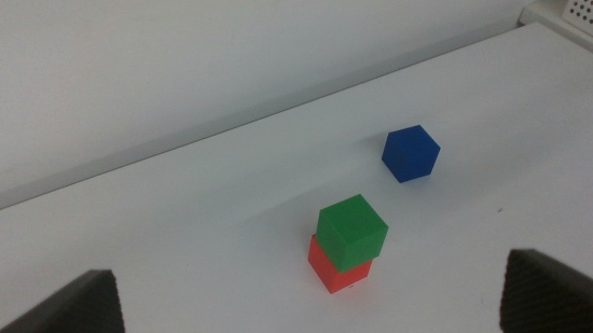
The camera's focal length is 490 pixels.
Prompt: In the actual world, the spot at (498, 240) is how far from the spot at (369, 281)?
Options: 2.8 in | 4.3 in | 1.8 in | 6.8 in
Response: 6.8 in

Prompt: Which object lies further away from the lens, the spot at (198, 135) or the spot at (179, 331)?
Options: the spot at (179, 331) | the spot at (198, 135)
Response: the spot at (198, 135)

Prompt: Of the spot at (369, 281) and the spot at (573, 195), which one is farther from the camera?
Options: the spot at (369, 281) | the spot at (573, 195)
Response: the spot at (573, 195)

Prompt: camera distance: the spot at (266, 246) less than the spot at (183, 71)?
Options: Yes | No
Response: Yes

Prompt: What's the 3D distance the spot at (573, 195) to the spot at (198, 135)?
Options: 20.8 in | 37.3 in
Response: 20.8 in

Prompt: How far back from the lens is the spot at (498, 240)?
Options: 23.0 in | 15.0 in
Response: 23.0 in

